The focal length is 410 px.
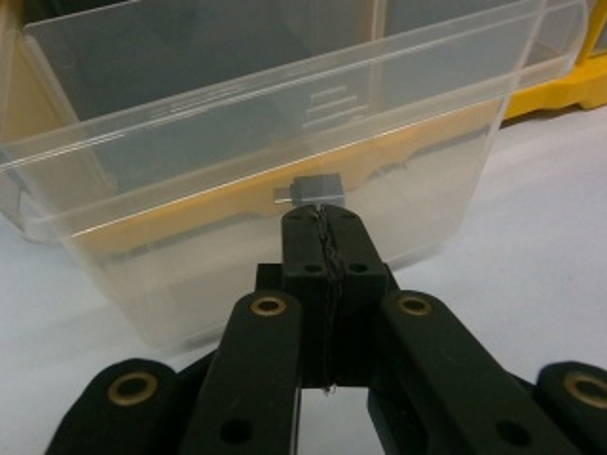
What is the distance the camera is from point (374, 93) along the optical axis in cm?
8.5

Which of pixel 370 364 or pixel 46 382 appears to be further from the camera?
pixel 46 382

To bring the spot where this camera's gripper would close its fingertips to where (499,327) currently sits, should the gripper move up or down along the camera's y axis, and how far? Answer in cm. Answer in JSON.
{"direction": "down", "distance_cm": 2.8}

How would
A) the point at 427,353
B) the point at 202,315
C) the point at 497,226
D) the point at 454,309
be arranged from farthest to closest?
the point at 497,226
the point at 454,309
the point at 202,315
the point at 427,353

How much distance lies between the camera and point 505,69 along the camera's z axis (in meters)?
0.10

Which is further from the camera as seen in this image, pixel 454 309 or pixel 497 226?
pixel 497 226

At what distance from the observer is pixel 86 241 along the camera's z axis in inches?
3.21

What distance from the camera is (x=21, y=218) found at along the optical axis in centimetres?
6.8

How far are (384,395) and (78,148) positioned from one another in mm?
69

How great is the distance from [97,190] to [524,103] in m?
0.21

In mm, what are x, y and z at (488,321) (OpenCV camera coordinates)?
(67, 34, 154)

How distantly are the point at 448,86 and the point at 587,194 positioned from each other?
14.1 centimetres

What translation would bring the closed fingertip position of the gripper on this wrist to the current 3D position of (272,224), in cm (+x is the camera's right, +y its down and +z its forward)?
(-1.1, -0.8, -0.9)

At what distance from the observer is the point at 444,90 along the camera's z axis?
3.65 inches

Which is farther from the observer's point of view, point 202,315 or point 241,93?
point 202,315

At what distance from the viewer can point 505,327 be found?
0.15m

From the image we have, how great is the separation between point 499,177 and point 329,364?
6.23 inches

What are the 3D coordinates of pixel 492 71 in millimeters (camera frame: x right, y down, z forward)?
(42, -35, 95)

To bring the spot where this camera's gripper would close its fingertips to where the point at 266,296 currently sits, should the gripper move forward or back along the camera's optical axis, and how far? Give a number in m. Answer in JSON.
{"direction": "back", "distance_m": 0.040}

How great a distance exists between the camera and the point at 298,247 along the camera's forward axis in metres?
0.09

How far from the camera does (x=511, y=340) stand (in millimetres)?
149

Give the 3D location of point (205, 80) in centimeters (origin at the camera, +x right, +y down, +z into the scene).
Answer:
(-3.9, -5.8, 16.0)

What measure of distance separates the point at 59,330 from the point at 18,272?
0.04 m

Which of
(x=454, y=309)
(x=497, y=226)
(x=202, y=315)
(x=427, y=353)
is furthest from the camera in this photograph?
(x=497, y=226)

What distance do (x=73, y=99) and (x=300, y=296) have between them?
121 millimetres

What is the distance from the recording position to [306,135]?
0.09 metres

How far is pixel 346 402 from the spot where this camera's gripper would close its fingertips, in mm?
56
